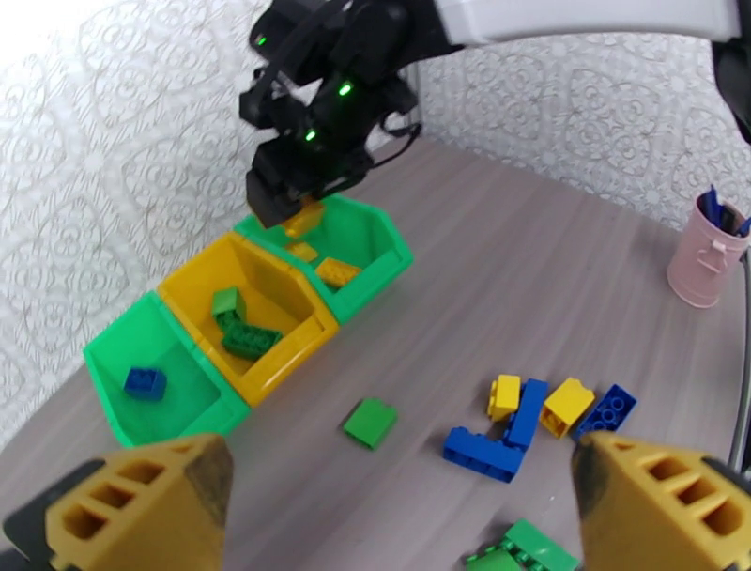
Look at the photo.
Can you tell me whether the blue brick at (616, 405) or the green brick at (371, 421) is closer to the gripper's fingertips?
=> The green brick.
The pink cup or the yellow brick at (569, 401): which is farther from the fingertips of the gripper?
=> The pink cup.
